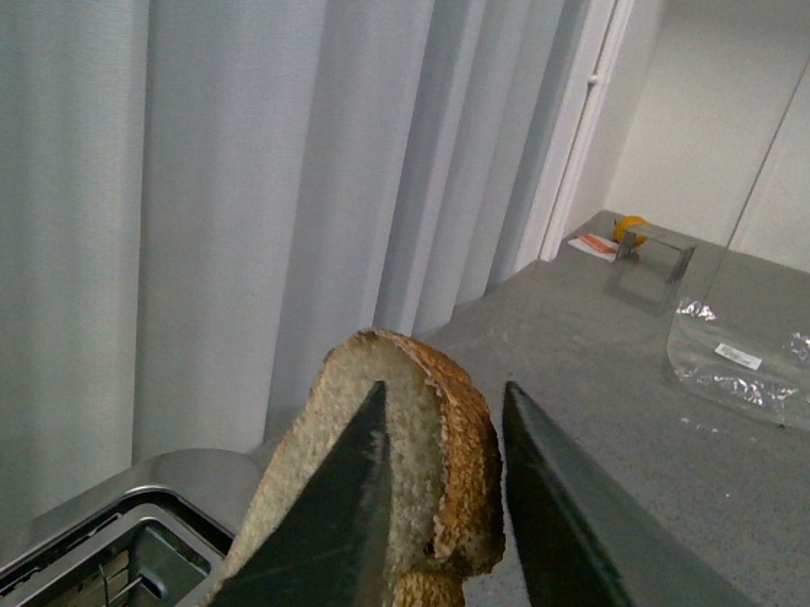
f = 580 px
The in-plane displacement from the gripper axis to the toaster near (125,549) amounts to 11.2 centimetres left and 14.4 centimetres down.
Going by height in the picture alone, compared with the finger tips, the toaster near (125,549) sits lower.
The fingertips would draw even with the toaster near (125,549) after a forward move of 6.5 centimetres.
